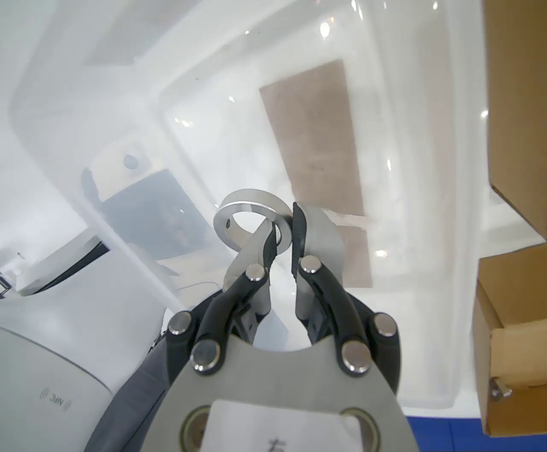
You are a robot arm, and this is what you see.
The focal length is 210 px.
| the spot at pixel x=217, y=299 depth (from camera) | 7.6 cm |
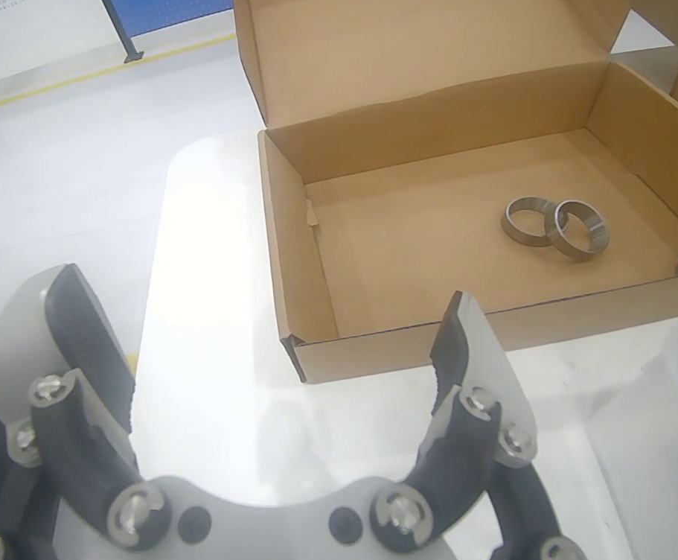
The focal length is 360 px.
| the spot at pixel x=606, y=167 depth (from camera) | 34.8 cm |
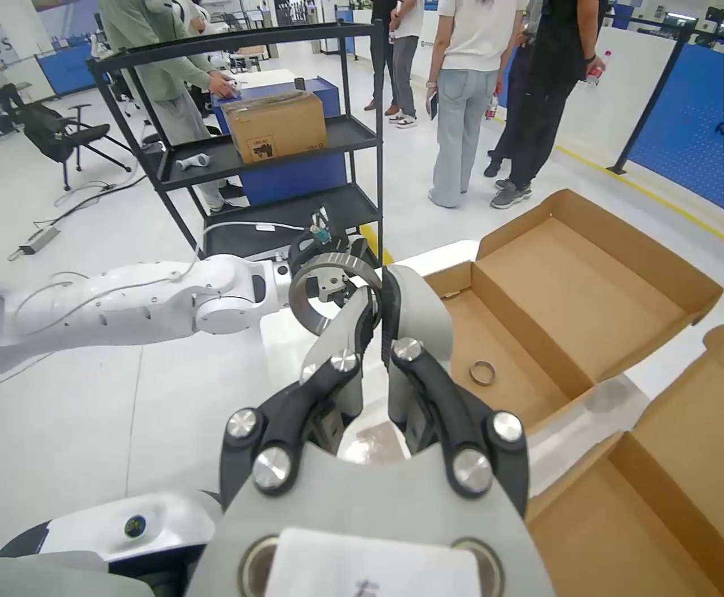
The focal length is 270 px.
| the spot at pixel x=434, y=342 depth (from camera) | 9.9 cm |
